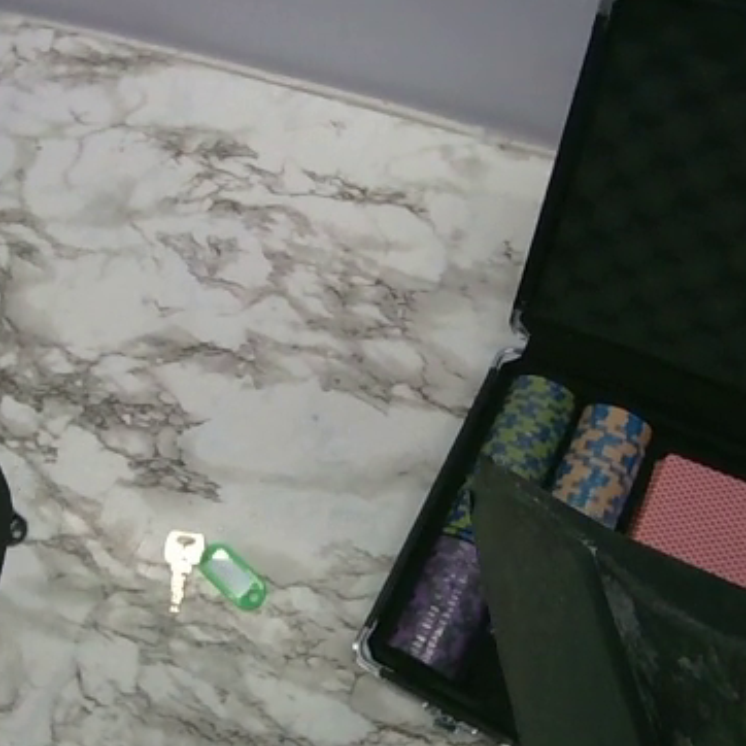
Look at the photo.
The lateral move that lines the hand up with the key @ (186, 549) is two inches left.
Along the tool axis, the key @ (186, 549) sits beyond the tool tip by seven inches.
